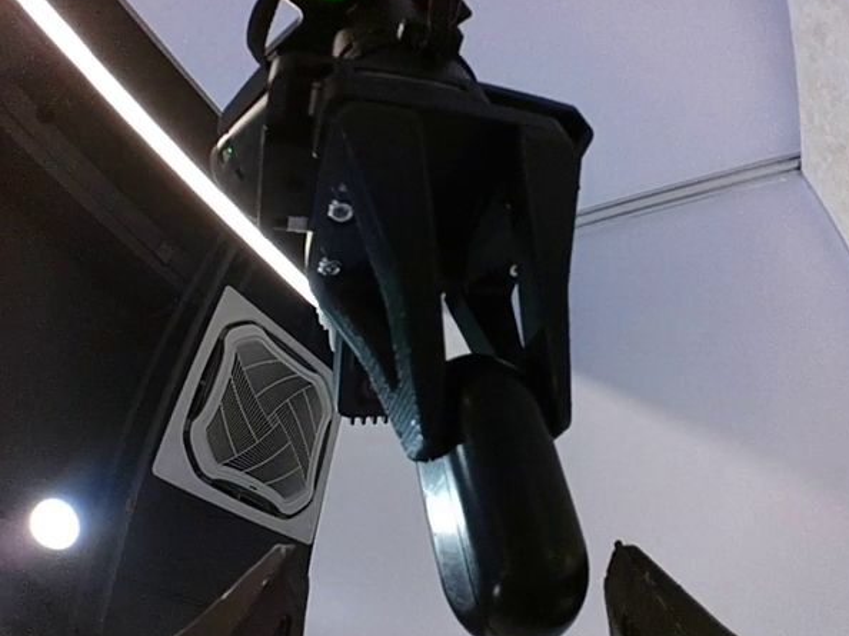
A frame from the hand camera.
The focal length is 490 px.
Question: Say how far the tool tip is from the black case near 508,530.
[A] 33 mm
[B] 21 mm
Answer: B

